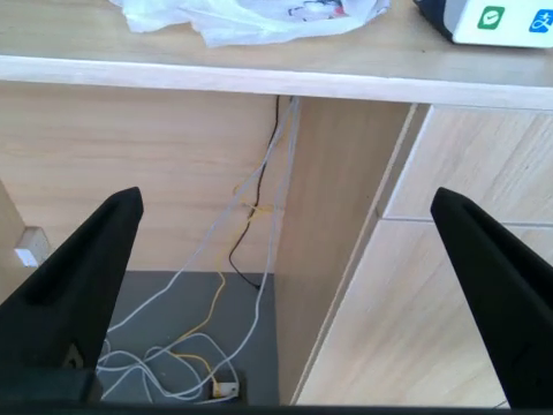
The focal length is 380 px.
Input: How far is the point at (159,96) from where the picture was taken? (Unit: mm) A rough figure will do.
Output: 790 millimeters
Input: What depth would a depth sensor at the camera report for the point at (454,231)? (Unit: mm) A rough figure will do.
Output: 120 millimeters
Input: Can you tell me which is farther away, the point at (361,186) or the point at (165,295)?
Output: the point at (165,295)
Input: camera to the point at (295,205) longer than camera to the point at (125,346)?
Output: no
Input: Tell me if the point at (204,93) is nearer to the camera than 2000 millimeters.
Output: yes
